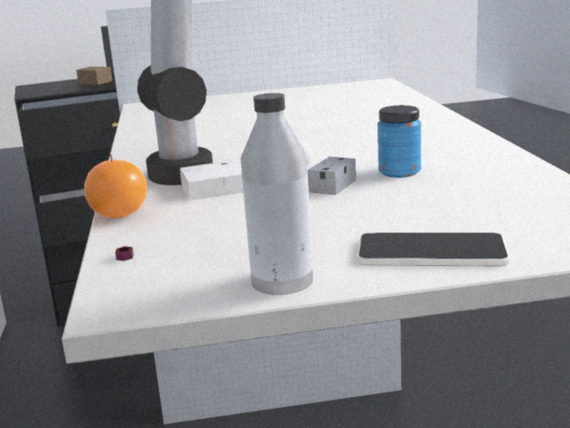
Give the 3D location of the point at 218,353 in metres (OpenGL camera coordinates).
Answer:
(-0.180, -0.378, -1.996)

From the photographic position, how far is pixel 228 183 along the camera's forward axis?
1040 mm

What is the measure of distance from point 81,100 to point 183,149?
5.096 ft

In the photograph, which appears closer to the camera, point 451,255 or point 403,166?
point 451,255

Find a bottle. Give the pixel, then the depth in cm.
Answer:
[276, 202], 70.2 cm

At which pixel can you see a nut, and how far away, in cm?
(124, 253), 83.9 cm

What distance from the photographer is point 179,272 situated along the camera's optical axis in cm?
80.3

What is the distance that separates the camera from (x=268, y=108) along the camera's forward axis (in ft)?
2.259

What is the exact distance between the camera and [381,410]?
6.692ft

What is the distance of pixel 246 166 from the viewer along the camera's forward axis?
703 millimetres

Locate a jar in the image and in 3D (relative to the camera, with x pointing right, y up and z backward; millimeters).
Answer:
(399, 141), at (162, 103, -1042)

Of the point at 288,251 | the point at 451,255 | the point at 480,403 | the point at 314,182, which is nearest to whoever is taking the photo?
the point at 288,251

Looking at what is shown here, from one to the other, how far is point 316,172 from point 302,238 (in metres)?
0.301

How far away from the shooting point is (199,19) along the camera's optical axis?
5.570 ft

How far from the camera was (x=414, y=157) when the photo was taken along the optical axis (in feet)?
3.463

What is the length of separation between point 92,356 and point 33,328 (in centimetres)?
207.6

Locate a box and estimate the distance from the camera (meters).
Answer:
[212,180], 1.031 meters

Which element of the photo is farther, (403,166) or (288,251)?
(403,166)

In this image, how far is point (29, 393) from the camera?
223.0 centimetres

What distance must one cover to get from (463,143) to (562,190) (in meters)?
0.267

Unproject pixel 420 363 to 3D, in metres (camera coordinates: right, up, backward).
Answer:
(0.414, -0.454, -2.252)
